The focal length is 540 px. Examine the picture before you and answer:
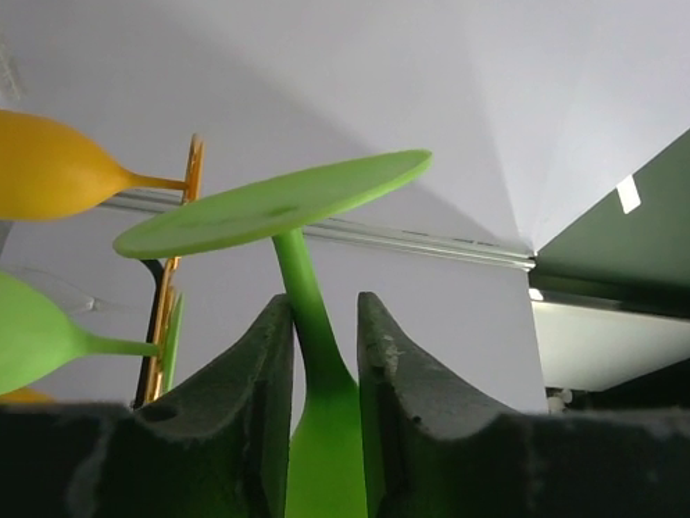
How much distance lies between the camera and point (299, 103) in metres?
0.723

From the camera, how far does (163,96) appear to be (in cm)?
71.1

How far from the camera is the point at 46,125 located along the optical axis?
0.381m

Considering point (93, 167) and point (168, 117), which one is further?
point (168, 117)

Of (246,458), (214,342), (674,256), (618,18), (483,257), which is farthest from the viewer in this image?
(674,256)

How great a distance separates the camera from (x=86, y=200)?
40.1cm

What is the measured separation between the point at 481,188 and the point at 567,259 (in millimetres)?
650

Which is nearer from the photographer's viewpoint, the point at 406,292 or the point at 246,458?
the point at 246,458

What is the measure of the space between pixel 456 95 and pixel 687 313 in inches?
52.06

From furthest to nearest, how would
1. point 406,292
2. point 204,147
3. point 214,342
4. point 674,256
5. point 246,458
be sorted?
point 674,256
point 406,292
point 214,342
point 204,147
point 246,458

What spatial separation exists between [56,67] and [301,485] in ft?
2.328

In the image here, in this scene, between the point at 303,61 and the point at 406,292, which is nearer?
the point at 303,61

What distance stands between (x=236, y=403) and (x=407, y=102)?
0.689 metres

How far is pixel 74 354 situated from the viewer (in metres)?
0.317

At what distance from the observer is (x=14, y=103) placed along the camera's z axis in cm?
71.6

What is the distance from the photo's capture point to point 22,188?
1.219ft

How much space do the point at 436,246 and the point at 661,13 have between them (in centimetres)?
54.4

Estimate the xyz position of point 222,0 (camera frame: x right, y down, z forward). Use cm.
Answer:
(-13.4, -28.4, 57.8)

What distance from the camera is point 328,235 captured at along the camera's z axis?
100.3 cm

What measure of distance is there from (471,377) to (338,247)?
0.330 metres

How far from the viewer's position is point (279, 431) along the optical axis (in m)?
0.097

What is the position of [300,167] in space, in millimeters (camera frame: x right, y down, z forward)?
(-70, -145, 851)

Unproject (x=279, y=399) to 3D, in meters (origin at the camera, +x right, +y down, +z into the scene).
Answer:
(-0.012, 0.026, 0.101)
